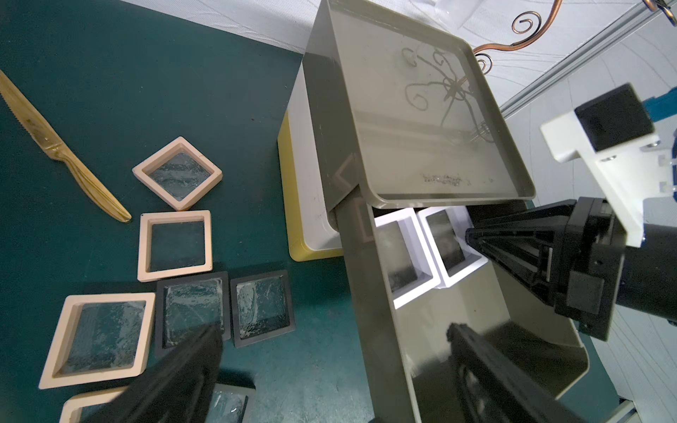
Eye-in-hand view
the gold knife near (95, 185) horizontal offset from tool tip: 0.270 metres to the left
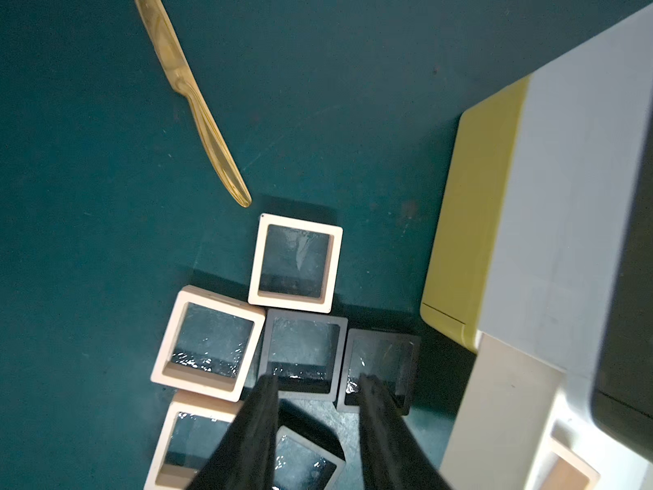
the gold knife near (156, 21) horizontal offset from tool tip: 0.125 metres to the left
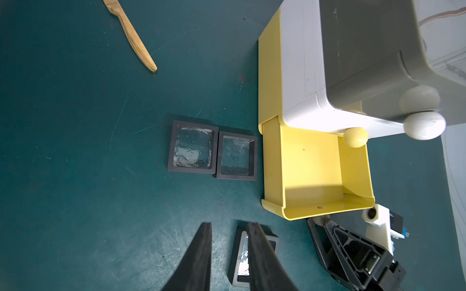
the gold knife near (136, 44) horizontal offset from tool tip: 0.141 metres to the left
